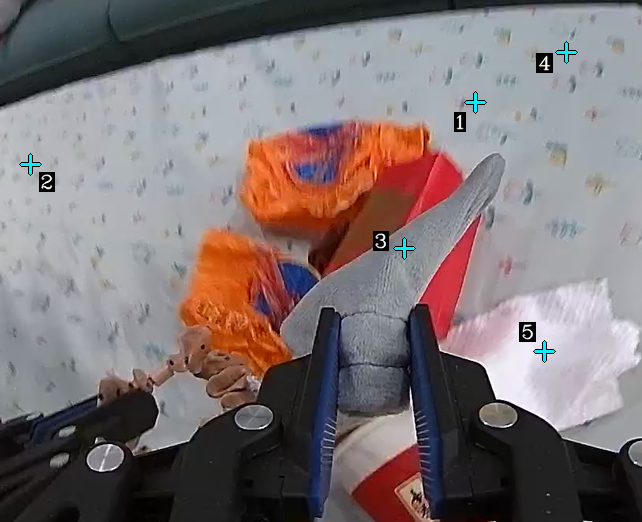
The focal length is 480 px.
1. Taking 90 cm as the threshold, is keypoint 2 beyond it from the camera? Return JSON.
{"result": false}
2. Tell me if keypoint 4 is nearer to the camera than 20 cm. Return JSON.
{"result": false}
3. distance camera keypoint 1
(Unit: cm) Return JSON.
{"result_cm": 33.2}
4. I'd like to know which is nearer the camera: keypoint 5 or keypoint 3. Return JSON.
{"result": "keypoint 3"}
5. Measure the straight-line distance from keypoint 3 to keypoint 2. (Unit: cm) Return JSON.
{"result_cm": 54.3}
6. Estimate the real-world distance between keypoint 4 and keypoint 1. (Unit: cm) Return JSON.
{"result_cm": 9.4}
